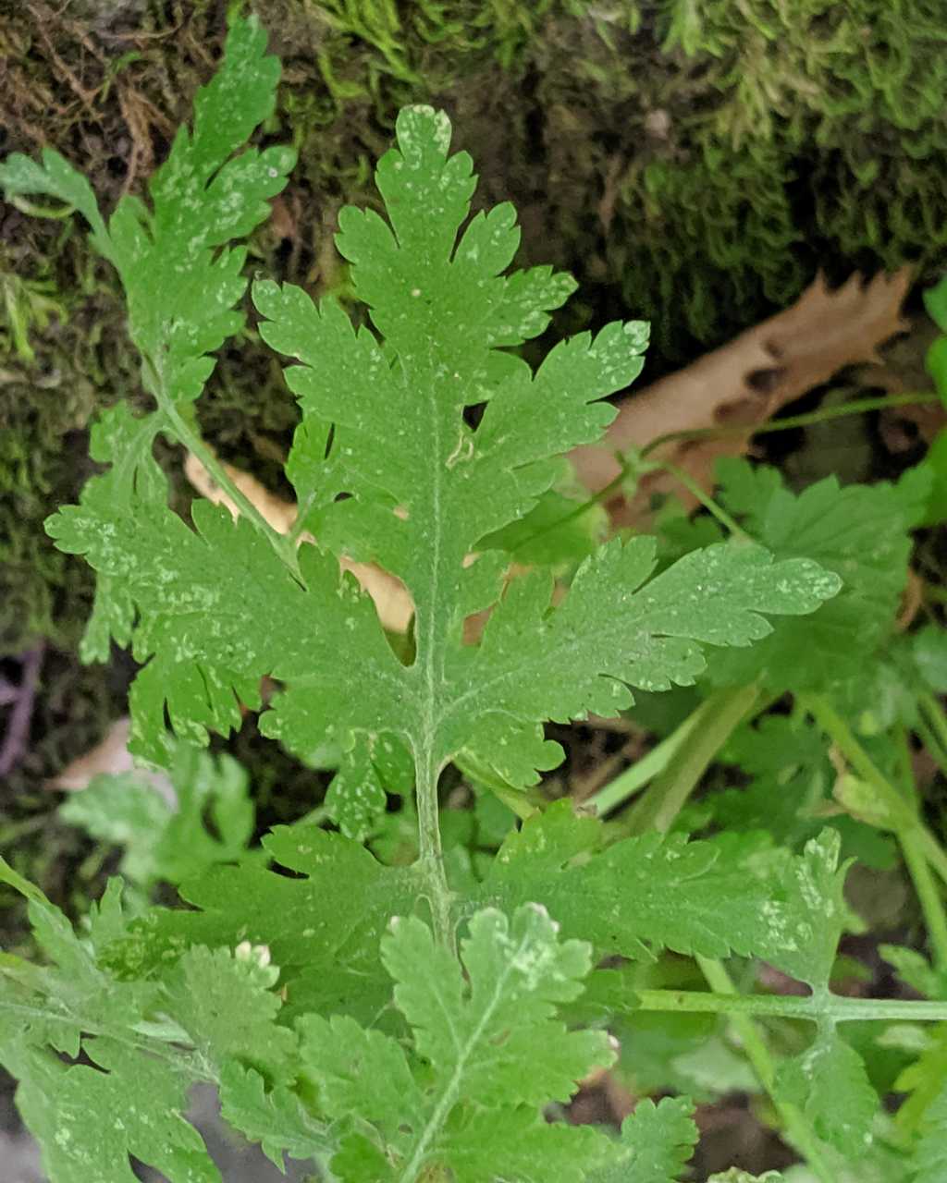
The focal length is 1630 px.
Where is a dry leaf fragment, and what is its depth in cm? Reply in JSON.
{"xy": [746, 384], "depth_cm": 27.7}
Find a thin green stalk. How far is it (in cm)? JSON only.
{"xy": [736, 433], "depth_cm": 27.6}
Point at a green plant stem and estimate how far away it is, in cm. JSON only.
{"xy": [431, 847], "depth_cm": 19.2}
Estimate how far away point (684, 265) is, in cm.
26.7
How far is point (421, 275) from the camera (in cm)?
18.2
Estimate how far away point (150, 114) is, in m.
0.232
